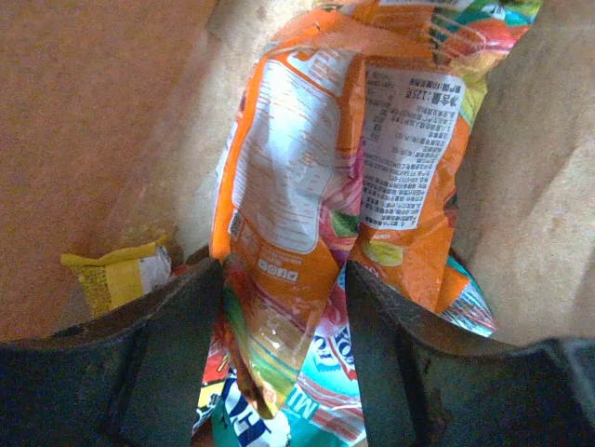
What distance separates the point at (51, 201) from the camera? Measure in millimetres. 175 mm.
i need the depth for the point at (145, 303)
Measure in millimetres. 98 mm.
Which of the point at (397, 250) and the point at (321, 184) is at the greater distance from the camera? The point at (397, 250).
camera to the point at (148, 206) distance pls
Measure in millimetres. 233 mm.
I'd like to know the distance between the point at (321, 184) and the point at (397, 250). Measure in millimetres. 47 mm.
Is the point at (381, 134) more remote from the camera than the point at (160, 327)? Yes.
